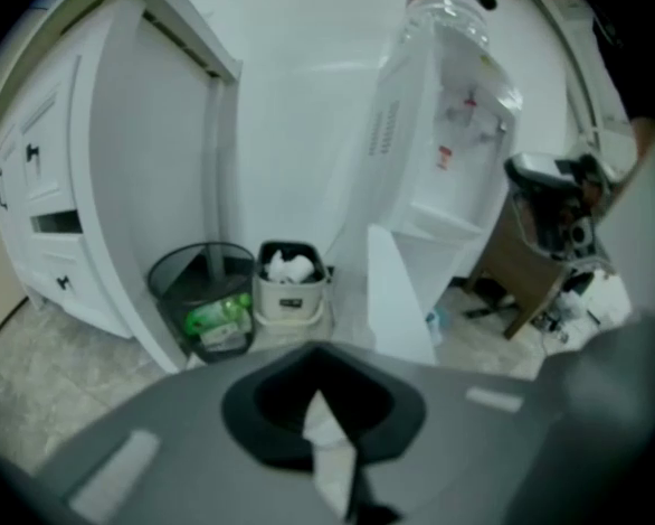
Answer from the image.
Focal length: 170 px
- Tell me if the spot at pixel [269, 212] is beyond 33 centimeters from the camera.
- Yes
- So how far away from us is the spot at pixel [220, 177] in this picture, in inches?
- ~18.4 inches
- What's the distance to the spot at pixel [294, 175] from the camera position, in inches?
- ~20.1 inches
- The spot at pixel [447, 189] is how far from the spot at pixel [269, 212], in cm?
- ~52.6 centimeters
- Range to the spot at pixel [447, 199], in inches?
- ~12.0 inches
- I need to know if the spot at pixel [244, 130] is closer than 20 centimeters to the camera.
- No
